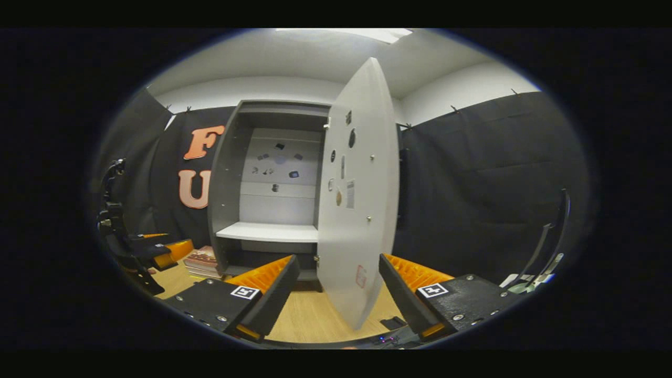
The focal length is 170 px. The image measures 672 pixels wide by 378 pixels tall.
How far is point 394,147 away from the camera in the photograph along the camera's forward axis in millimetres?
166

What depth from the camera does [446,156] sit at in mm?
874

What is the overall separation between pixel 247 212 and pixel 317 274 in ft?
1.356

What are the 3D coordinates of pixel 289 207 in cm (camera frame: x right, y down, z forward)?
(-20.1, 6.7, 68.9)

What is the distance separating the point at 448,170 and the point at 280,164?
95.1cm

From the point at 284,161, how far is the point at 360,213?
568 mm

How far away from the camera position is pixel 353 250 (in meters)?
0.226

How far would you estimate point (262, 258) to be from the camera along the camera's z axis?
0.615 metres

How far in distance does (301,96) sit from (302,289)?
6.040 ft

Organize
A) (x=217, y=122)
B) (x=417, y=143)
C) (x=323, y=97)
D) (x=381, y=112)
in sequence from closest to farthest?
1. (x=381, y=112)
2. (x=217, y=122)
3. (x=417, y=143)
4. (x=323, y=97)

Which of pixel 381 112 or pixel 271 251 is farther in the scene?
pixel 271 251

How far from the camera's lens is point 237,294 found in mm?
61

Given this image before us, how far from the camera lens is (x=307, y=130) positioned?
2.276 feet

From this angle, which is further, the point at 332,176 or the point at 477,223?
the point at 477,223

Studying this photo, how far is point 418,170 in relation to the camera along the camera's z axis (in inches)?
42.17

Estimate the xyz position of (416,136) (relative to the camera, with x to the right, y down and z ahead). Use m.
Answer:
(0.614, -0.502, 1.116)

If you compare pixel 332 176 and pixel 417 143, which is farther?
pixel 417 143

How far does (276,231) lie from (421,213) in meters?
0.897

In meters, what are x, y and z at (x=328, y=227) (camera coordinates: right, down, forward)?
(-0.019, 0.087, 0.370)

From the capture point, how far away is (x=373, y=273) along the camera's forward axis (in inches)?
6.37

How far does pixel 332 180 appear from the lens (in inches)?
14.47

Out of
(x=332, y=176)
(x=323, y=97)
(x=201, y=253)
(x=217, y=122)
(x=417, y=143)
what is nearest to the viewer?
(x=332, y=176)

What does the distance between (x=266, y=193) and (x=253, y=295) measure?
652mm
